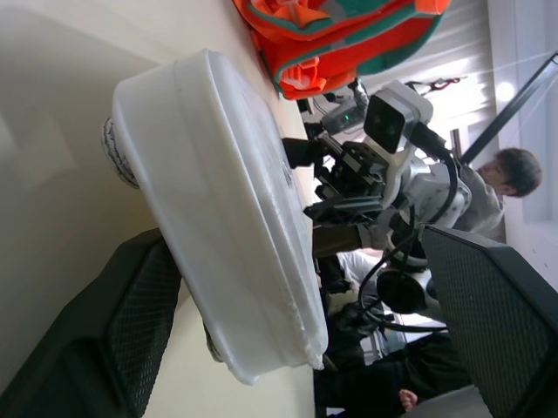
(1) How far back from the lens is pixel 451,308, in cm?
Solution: 8.4 centimetres.
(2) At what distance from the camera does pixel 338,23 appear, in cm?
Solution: Roughly 35.4 centimetres from the viewpoint.
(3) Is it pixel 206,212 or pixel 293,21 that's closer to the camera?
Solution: Pixel 206,212.
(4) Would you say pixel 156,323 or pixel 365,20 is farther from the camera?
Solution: Probably pixel 365,20.
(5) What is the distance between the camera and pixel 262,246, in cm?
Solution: Pixel 262,246 sits about 7.2 centimetres away.
